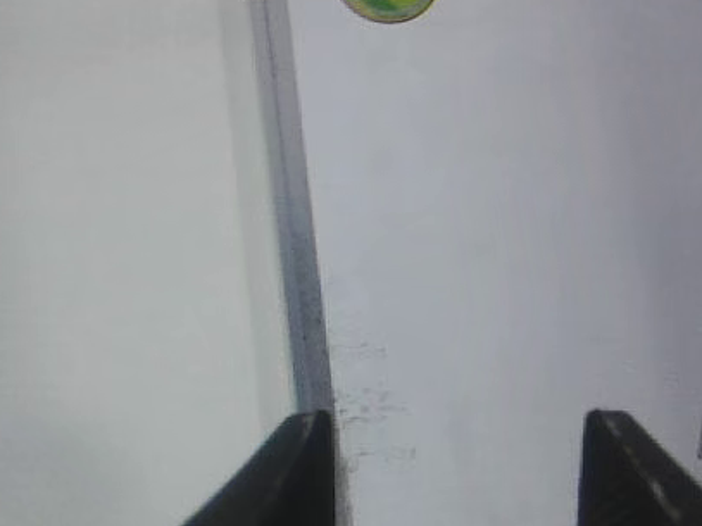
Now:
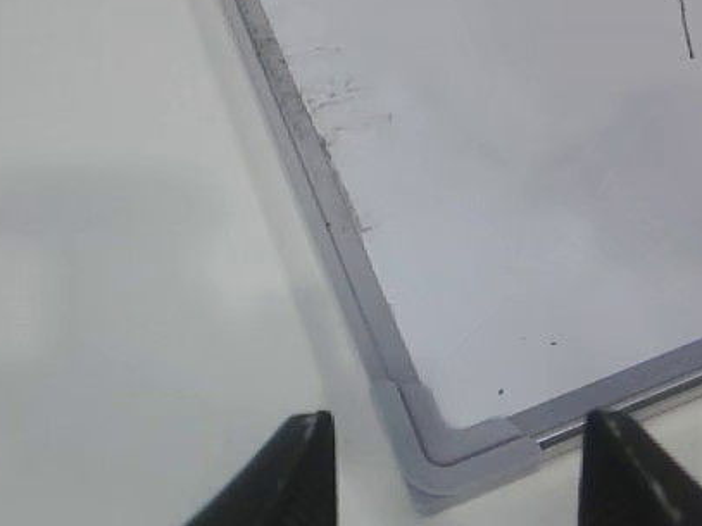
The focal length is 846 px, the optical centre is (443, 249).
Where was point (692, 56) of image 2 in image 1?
[700, 455]
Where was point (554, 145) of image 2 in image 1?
out of view
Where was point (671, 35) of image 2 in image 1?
[691, 425]
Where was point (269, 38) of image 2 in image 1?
[317, 317]
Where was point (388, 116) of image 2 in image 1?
[413, 451]
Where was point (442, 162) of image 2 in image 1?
[450, 520]
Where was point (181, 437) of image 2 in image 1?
out of view
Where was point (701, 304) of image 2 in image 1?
out of view
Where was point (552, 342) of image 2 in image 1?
out of view
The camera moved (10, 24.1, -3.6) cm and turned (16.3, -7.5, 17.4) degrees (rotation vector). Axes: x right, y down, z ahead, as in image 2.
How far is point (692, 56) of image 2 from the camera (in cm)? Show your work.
Match in image 1: (700, 455)
Lens distortion: small
Corrected for the turn = (700, 455) rotated by (-16.3, 7.5, -17.4) degrees = (962, 629)
Parallax in y = 629 - 56 = 573 px
Pixels from centre = 629 - 249 = 380 px
Depth = (focal length · move down - pixels from centre · move ahead) / parallax = (846 · 24.1 - 380 · (-3.6)) / 573 = (20388.6 - (-1368)) / 573 = 21756.6 / 573 = 38.0 cm
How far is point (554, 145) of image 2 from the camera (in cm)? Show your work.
Match in image 1: out of view, so can't triangulate
Estimated depth ≈ 36.0 cm
